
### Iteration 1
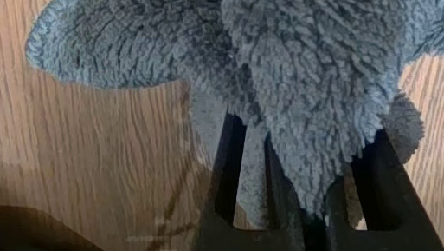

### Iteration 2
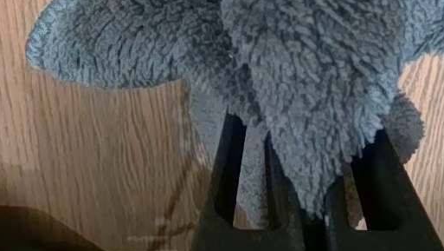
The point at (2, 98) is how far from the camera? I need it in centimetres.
50.1 centimetres
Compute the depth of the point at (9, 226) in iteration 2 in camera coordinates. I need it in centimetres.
57.1 centimetres
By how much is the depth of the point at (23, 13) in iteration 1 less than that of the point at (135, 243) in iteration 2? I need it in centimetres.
11.1 centimetres
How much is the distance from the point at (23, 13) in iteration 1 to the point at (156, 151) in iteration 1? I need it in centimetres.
16.5 centimetres
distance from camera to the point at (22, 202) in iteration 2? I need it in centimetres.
55.5 centimetres
